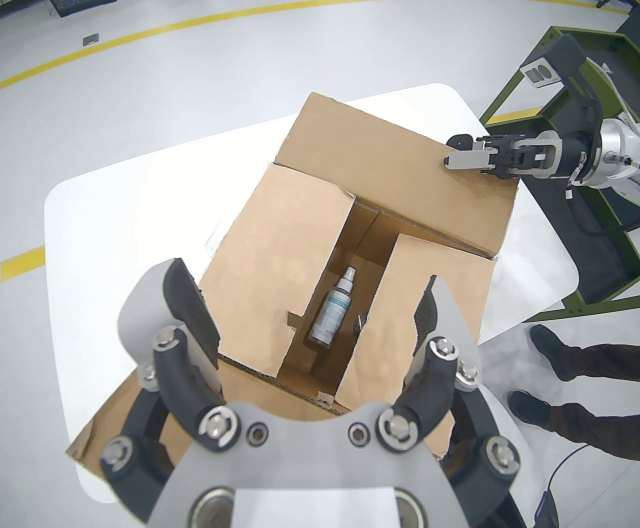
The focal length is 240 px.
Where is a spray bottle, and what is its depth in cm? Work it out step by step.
Position in the image: (331, 310)
Edge pixels: (318, 343), (353, 268)
Size in pixels = √((353 - 318)² + (343 - 268)²) = 83 px
Real size ≈ 13.5 cm
Distance = focal length · real size / size in pixels = 240 · 13.5 / 83 = 39.0 cm
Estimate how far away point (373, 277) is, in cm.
42.8
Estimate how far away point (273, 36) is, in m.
1.559
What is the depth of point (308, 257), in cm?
26.9
